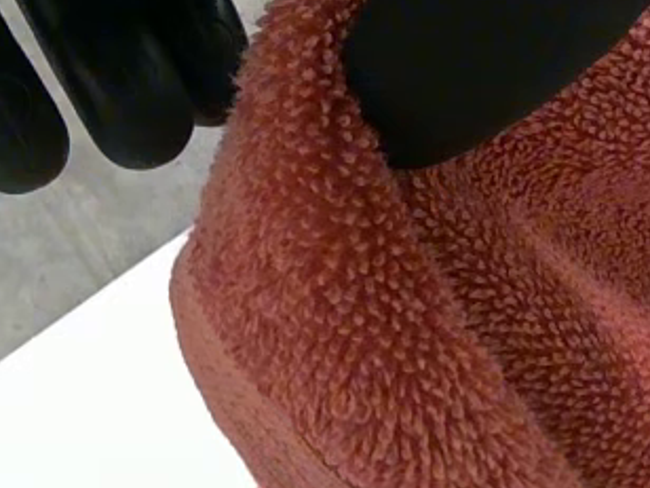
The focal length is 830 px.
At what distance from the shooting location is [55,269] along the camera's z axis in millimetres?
705

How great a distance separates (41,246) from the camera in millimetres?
697

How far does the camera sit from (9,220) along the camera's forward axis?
68.1cm

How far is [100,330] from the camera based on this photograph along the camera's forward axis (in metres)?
0.62

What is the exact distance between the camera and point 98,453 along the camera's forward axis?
1.452ft

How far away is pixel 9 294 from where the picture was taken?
68.7 centimetres

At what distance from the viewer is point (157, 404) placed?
0.46 metres

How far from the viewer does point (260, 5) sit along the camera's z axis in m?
0.78

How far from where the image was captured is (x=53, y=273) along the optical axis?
705 millimetres
